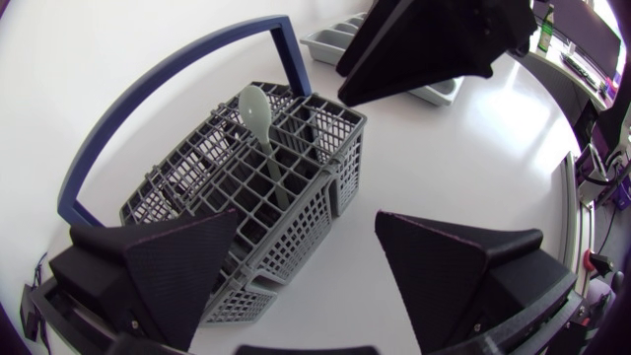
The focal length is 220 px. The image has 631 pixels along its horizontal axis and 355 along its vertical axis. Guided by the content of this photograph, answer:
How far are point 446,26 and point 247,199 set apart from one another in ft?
0.541

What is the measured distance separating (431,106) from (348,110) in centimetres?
25.6

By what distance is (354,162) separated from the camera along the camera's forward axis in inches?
8.59

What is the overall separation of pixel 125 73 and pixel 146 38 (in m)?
0.100

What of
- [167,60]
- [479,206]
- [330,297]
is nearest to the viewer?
[167,60]

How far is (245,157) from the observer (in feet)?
0.579

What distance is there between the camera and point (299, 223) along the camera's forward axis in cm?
17.1

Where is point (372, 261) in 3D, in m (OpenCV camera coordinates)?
(0.072, 0.110, 0.219)

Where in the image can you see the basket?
[266, 187]

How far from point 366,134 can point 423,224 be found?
0.276 metres

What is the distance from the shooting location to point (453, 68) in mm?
80

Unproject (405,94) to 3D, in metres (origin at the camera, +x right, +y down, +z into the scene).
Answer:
(0.188, -0.126, 0.379)

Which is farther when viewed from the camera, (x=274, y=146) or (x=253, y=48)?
(x=253, y=48)

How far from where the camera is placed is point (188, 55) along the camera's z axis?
109 mm

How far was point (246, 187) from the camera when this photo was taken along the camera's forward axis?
160mm

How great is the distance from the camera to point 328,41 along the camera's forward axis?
0.505 metres

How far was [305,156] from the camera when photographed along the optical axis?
17.1 cm

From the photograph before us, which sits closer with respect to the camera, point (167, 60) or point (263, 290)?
point (167, 60)
